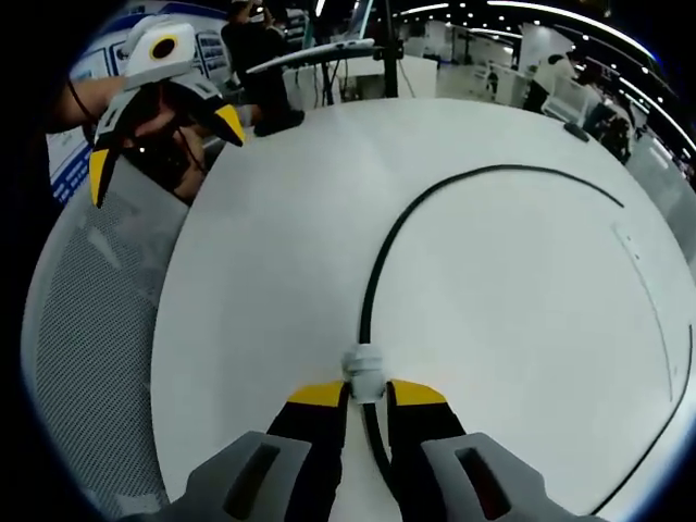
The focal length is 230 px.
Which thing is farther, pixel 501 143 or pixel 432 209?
pixel 501 143

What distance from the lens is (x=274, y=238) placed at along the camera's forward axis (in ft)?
0.645

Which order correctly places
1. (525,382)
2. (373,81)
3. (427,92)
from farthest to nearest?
(373,81) > (427,92) > (525,382)

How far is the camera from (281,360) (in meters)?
0.137

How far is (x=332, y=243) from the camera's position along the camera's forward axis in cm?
18.7

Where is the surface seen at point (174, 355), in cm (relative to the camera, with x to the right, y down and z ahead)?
(-15.7, 7.2, 14.0)

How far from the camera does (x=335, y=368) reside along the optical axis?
0.132 m

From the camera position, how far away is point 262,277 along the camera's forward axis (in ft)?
0.571

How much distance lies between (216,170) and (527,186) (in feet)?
1.494

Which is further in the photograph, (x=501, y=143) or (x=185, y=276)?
(x=501, y=143)

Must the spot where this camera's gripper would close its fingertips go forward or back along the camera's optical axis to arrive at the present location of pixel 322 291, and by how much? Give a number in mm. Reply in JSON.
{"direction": "forward", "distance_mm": 37}

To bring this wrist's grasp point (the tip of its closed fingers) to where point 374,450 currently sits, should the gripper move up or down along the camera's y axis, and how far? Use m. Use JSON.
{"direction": "down", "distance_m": 0.039}

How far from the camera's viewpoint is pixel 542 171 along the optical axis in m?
0.236

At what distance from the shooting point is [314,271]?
17.3 cm

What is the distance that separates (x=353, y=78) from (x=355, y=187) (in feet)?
7.193

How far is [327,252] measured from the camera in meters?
0.181

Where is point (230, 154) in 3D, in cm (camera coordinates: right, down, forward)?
(-22.8, -20.5, 32.6)

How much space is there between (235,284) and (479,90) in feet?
15.301

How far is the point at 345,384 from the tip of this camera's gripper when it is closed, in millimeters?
27

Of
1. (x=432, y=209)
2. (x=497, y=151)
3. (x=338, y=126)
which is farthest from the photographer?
(x=338, y=126)

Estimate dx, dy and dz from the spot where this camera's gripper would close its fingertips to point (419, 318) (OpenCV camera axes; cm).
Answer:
(3.6, -3.0, 2.0)

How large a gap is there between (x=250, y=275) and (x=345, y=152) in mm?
196

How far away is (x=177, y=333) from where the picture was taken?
5.94 inches

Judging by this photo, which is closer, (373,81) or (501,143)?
(501,143)

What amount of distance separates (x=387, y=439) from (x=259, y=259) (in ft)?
0.548

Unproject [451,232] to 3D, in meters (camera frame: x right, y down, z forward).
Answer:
(0.079, -0.032, 0.182)
